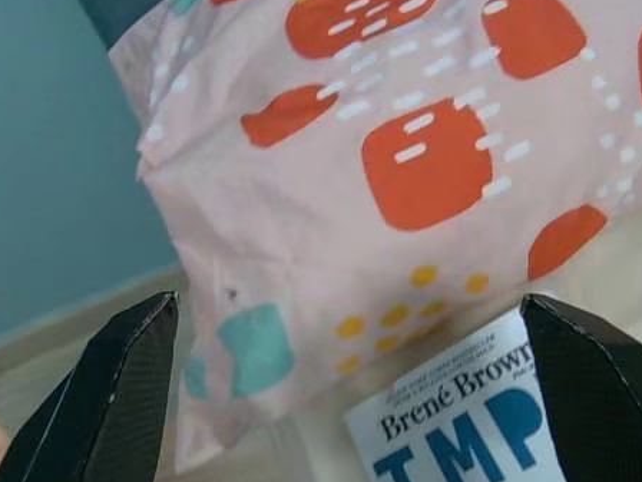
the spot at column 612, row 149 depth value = 31 centimetres
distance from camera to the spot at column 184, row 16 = 44 centimetres
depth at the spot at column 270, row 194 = 31 centimetres
